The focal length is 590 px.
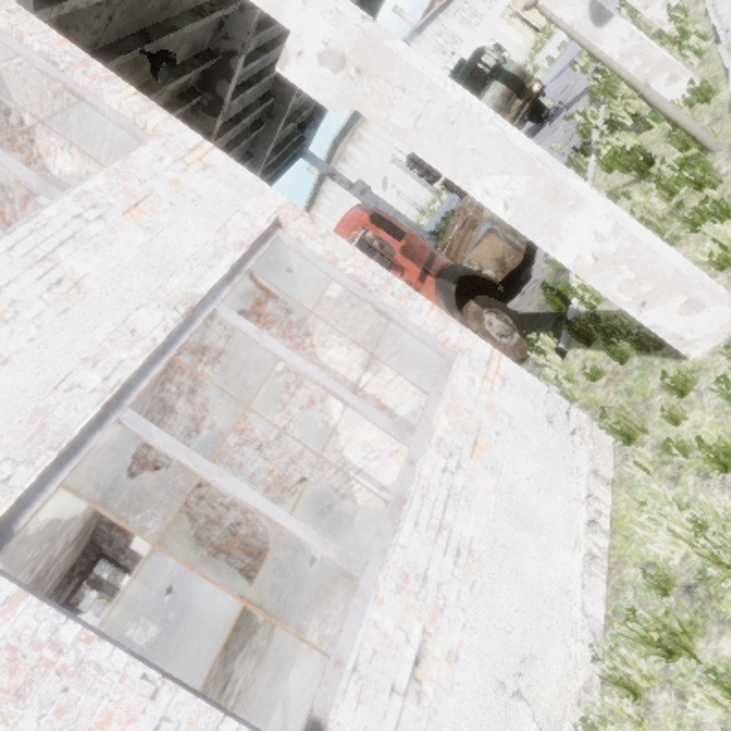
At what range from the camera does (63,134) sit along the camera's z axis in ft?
19.0

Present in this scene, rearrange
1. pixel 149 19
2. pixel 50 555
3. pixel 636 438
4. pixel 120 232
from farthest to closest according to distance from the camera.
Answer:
1. pixel 149 19
2. pixel 50 555
3. pixel 636 438
4. pixel 120 232

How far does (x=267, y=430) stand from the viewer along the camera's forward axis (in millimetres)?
7779

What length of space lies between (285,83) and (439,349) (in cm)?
1615

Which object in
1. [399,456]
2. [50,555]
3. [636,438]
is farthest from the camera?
[50,555]

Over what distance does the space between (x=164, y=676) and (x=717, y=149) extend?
9.35 meters

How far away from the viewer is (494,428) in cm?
545

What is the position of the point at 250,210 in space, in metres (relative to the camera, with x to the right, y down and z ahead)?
(-1.08, -1.42, 5.42)

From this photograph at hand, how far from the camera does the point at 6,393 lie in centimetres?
336

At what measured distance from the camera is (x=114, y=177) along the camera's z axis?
479cm

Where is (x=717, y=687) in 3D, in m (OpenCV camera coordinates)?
(2.06, 1.91, 3.58)

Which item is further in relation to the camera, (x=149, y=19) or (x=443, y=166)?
(x=149, y=19)

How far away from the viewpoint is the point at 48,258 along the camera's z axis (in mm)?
4037

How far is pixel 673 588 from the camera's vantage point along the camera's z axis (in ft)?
14.7

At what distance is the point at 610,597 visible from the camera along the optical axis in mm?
4931

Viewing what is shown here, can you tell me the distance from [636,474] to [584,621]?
1582 millimetres

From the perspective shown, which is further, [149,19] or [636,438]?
[149,19]

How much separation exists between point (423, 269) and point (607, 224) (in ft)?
13.7

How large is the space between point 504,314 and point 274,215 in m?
5.53

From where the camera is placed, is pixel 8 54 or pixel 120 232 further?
pixel 8 54

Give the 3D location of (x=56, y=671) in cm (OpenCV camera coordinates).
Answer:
(-146, 144, 258)

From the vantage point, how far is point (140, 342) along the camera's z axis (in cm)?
404

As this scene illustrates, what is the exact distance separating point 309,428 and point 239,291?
2.07 m
